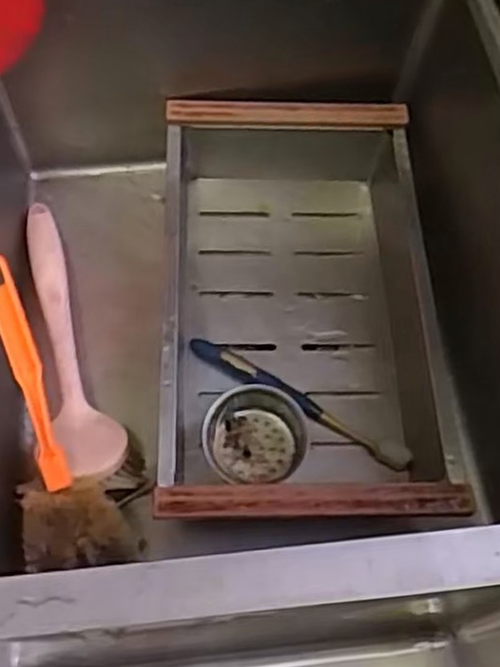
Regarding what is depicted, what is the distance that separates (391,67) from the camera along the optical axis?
596mm

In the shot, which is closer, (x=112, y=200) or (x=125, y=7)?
(x=125, y=7)

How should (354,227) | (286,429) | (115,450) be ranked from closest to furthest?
(115,450) → (286,429) → (354,227)

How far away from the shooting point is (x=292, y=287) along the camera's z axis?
2.047 feet

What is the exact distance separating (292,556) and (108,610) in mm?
87

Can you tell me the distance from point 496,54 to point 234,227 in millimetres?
254

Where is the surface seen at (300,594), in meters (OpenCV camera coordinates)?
(0.023, 0.119, 0.346)

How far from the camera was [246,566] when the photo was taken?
34.4cm

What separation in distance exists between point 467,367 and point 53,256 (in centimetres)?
41.2

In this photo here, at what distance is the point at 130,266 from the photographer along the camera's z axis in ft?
2.089

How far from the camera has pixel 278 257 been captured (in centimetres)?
63.5

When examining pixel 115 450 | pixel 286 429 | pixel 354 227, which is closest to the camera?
pixel 115 450

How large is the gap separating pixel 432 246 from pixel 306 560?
430 millimetres

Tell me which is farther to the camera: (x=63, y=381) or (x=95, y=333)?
(x=95, y=333)

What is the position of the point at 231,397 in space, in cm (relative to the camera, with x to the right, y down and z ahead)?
(-1.4, 4.6, 54.4)

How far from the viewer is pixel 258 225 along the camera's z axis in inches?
25.44

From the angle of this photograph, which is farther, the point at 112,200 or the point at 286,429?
the point at 112,200

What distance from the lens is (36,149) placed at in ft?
2.115

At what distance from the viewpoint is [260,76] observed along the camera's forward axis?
0.598 m

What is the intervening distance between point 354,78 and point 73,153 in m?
0.256

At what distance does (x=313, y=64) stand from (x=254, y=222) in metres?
0.142

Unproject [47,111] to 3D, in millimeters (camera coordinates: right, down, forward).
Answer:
(-175, -191, 615)

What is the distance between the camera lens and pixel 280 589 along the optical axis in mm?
345
